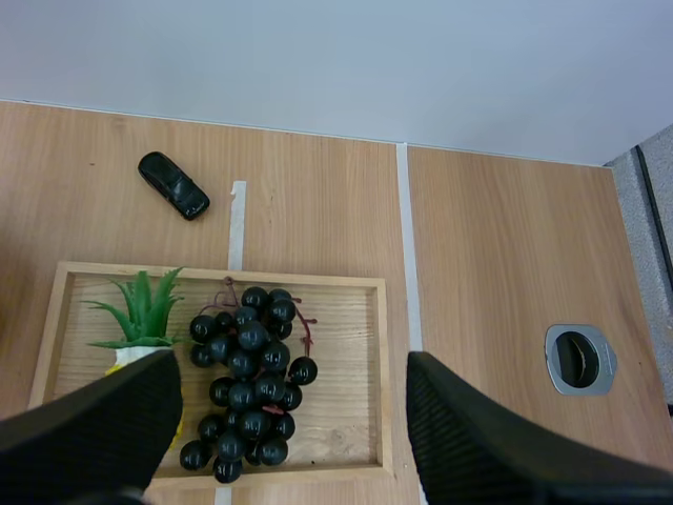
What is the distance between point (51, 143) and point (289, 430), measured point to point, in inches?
12.6 inches

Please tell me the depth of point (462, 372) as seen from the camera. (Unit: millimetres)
377 millimetres

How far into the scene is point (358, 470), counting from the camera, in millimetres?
313 millimetres

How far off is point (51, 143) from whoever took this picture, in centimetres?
35.5 centimetres

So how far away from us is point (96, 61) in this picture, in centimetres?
31.4 centimetres

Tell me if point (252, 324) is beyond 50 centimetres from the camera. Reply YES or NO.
NO

